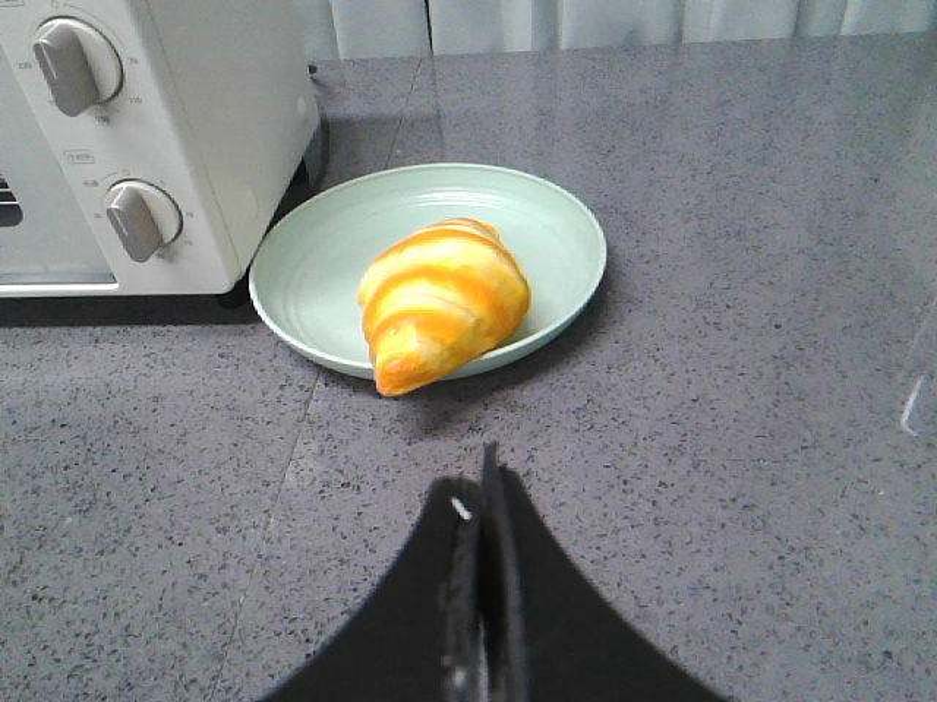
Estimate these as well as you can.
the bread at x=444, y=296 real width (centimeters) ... 7.7
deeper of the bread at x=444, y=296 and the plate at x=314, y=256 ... plate
